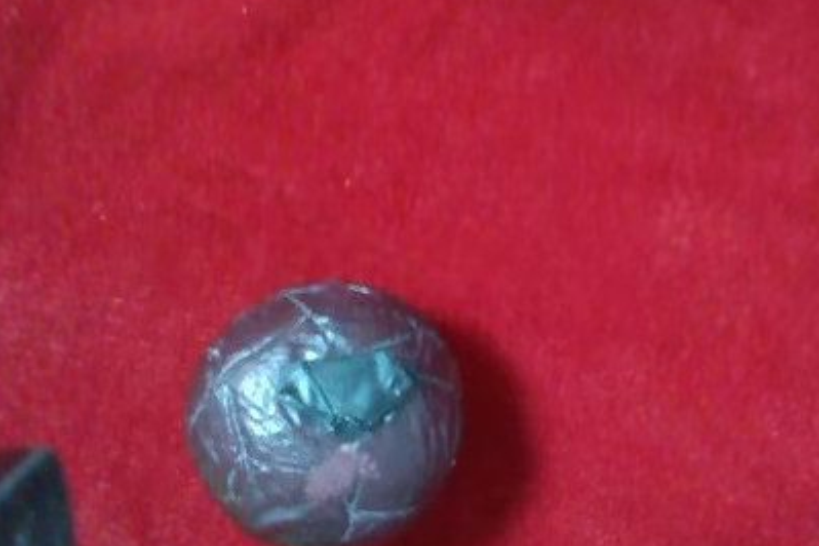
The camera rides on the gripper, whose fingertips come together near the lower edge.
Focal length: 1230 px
Say whether the ball is less than 5.9 centimeters from the pincer tips. Answer yes or no.
No.

